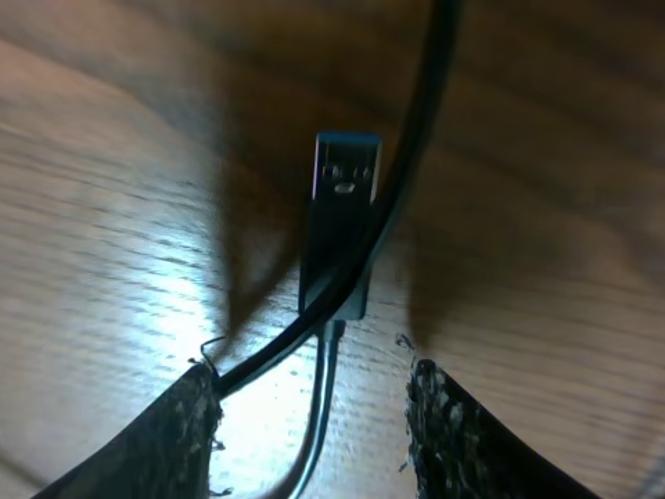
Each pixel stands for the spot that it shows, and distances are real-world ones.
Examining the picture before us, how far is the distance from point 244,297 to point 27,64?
0.218 ft

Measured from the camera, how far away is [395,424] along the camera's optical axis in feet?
0.390

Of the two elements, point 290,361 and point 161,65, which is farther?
point 290,361

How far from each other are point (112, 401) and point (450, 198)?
0.098m

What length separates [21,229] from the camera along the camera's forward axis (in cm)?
9.8

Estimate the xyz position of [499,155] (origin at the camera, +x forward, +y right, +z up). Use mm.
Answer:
(97, 35, 20)

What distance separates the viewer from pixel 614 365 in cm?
11.5

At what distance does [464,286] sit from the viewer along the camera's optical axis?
10.6 centimetres

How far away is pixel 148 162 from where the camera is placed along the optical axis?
0.094 metres

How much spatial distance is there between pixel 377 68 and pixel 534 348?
0.249 feet

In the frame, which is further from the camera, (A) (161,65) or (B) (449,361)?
(B) (449,361)

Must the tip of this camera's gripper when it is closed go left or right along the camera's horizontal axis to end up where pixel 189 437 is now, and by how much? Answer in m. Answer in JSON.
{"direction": "left", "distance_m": 0.018}

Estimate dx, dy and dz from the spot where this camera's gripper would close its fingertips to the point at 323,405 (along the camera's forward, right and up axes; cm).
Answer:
(2.1, 0.4, -0.6)

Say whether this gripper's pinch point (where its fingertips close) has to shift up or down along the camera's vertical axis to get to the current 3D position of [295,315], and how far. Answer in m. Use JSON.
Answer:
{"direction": "up", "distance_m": 0.019}

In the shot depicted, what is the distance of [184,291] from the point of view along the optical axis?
0.104m

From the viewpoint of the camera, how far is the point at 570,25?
0.089 m

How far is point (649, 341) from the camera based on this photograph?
113 mm

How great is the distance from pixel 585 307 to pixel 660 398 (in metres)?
0.035

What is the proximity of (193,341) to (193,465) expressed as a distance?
0.109ft

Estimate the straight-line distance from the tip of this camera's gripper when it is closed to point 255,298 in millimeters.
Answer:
28

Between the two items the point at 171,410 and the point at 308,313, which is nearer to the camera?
the point at 171,410

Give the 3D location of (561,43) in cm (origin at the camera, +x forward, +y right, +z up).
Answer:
(9.0, 4.5, 4.0)

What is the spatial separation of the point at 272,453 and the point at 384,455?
3.0 cm

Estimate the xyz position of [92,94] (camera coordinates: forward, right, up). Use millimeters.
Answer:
(89, -50, 32)

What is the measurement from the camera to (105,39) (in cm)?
8.6
